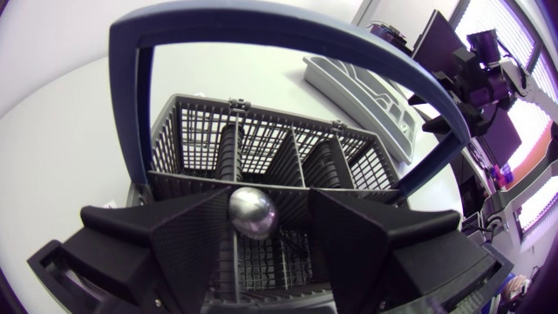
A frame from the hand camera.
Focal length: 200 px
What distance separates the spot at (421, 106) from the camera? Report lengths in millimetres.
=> 836
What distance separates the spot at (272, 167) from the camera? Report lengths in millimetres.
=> 202
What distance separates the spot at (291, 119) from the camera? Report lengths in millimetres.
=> 180
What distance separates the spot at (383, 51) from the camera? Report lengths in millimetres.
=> 50
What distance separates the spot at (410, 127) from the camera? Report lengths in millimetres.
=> 536
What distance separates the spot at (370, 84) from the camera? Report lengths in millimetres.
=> 596
